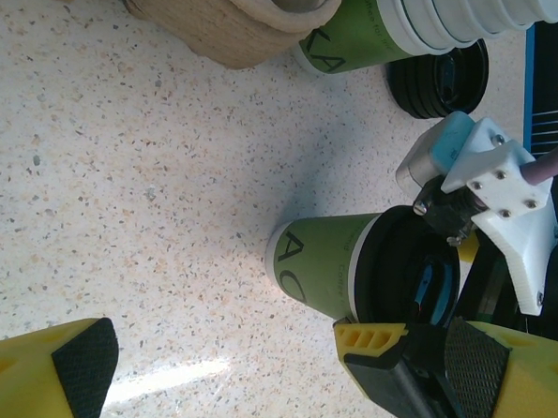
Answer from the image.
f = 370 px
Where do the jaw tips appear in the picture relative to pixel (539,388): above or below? above
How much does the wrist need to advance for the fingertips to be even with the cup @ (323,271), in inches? 4.6 inches
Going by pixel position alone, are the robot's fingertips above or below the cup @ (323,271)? below
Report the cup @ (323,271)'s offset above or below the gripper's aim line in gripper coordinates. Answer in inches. 2.6 inches down
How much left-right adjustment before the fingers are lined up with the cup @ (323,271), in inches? 1.0 inches right
